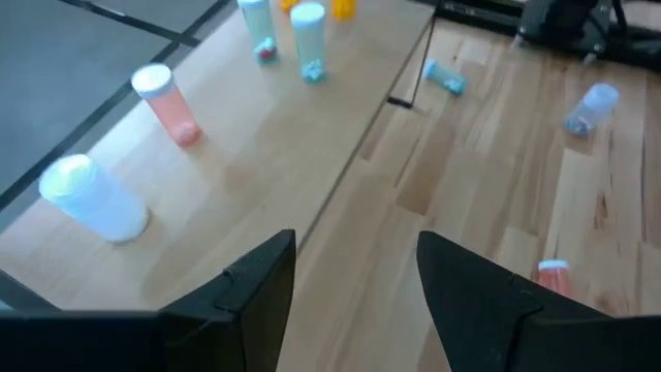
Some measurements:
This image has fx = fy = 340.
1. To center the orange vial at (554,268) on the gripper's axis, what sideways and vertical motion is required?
It's 21.1 centimetres right and 13.2 centimetres down in the gripper's frame.
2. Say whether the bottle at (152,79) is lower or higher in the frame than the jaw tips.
In the frame, the bottle at (152,79) appears higher than the jaw tips.
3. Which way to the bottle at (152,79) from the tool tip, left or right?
The bottle at (152,79)? left.
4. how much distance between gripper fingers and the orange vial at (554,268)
About 31.2 centimetres.
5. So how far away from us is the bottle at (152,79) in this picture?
Close to 22.3 centimetres.
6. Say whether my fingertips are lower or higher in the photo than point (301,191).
The fingertips are lower in the photo.
